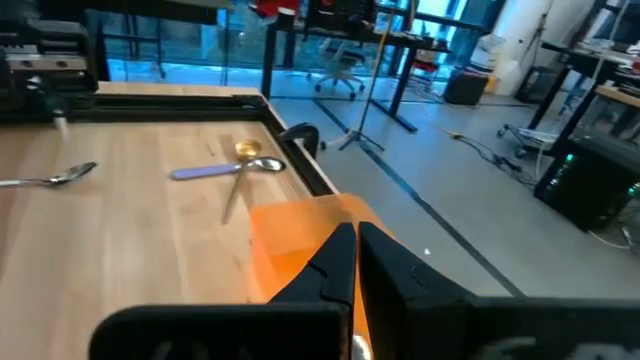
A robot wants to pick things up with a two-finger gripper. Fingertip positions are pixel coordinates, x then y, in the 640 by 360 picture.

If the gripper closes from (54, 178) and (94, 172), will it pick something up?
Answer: No

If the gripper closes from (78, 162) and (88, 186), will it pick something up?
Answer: Yes

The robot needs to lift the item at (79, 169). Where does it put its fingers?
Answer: [[67, 167], [85, 183]]

